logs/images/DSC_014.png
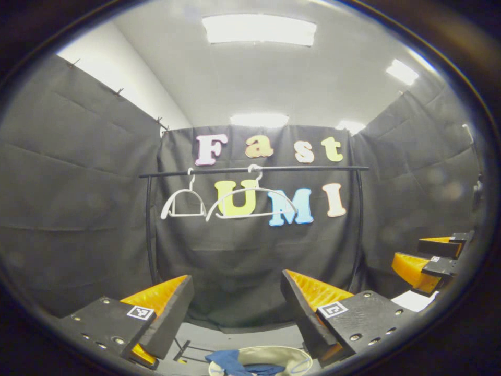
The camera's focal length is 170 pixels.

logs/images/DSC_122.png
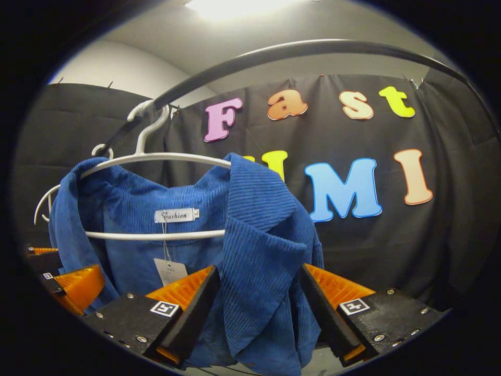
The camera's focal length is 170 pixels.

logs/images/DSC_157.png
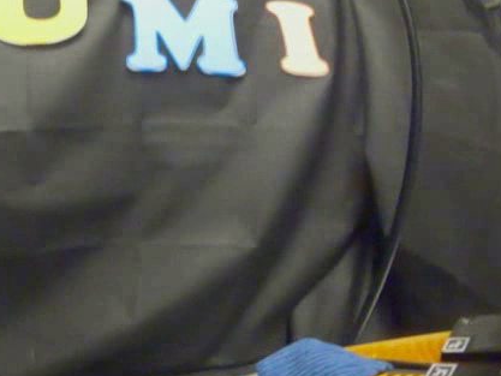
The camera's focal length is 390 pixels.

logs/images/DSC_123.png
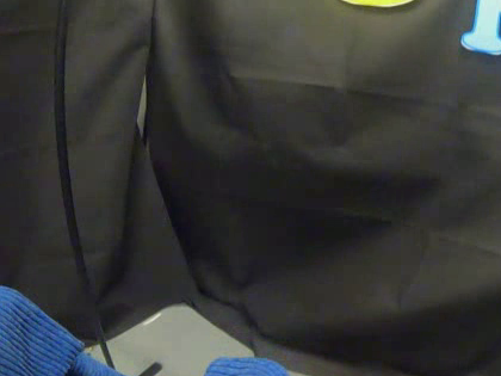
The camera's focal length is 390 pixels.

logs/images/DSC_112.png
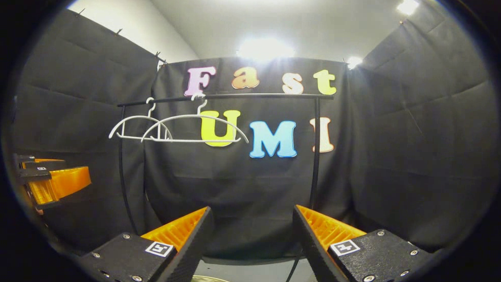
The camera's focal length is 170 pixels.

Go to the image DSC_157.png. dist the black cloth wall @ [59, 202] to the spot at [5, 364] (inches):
22.5
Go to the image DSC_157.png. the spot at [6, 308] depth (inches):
31.5
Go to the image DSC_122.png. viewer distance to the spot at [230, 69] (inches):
4.5
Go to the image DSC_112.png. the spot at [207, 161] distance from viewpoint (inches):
45.6
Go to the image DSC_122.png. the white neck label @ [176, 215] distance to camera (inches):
6.8
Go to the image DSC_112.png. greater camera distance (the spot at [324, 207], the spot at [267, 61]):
spot at [267, 61]
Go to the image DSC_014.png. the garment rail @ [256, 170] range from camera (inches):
24.5
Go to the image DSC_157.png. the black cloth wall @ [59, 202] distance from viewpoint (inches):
32.8
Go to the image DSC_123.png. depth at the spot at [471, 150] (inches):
31.3
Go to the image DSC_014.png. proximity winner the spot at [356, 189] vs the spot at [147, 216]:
spot at [147, 216]
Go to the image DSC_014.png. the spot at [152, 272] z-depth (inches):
22.9
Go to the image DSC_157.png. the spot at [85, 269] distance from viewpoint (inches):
34.5
